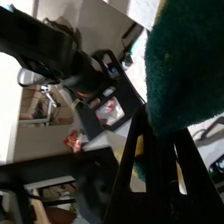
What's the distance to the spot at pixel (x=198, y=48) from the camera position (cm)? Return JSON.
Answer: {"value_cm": 9.0}
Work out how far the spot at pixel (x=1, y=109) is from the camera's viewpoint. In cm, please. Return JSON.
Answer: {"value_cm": 148.1}
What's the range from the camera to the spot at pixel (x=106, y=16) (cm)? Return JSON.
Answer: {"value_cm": 207.1}
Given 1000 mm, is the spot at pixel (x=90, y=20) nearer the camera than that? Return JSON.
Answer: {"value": false}
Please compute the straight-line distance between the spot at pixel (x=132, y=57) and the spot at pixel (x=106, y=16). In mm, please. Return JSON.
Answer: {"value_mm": 478}
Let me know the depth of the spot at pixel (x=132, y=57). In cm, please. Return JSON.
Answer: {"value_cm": 181.9}
